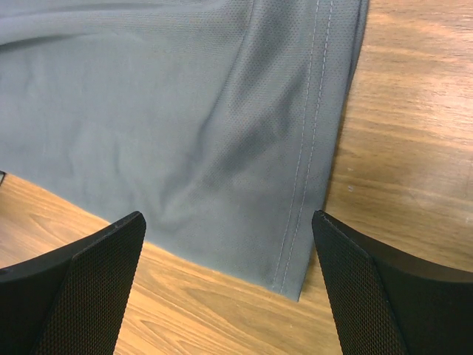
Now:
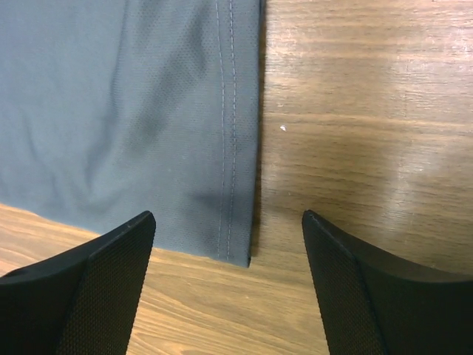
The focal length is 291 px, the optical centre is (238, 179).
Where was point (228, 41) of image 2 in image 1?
[312, 112]
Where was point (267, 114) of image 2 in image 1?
[336, 175]
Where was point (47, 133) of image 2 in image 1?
[133, 158]
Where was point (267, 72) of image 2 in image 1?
[342, 142]
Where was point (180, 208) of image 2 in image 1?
[243, 240]
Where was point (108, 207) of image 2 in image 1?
[176, 228]
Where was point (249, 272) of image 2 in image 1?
[297, 305]
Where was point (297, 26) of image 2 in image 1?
[376, 109]
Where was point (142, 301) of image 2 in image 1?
[190, 313]
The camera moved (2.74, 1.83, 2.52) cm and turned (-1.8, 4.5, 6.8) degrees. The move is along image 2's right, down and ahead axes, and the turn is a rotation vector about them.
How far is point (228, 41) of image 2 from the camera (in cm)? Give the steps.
In image 1: (312, 112)
Lens distortion: small
Without the rotation = (312, 112) rotated by (1.8, -4.5, -6.8) degrees = (280, 97)
Shift in y = 97 - 41 = 56 px
Pixels from centre = 97 - 179 = -82 px
Depth = (focal length × move down - pixels from centre × move ahead) / shift = (291 × 1.83 - (-82) × 2.52) / 56 = (532.53 - (-206.64)) / 56 = 739.17 / 56 = 13.2 cm
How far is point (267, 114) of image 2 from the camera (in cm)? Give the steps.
In image 1: (336, 175)
Lens distortion: small
Without the rotation = (336, 175) rotated by (1.8, -4.5, -6.8) degrees = (310, 156)
Shift in x = 310 - 267 = 43 px
Pixels from centre = 310 - 238 = 72 px
Depth = (focal length × move right - pixels from centre × move ahead) / shift = (291 × 2.74 - 72 × 2.52) / 43 = (797.34 - 181.44) / 43 = 615.9 / 43 = 14.3 cm
